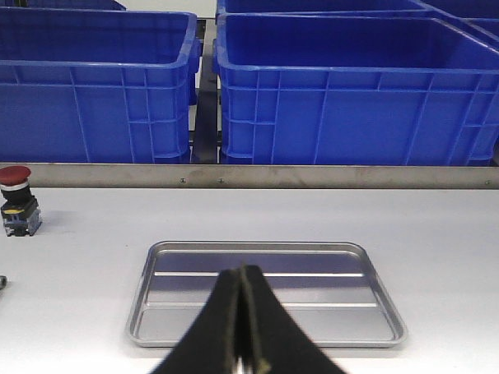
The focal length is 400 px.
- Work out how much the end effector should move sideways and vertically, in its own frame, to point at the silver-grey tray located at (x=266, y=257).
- 31 mm right, 158 mm down
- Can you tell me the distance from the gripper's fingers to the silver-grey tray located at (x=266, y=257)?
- Approx. 334 mm
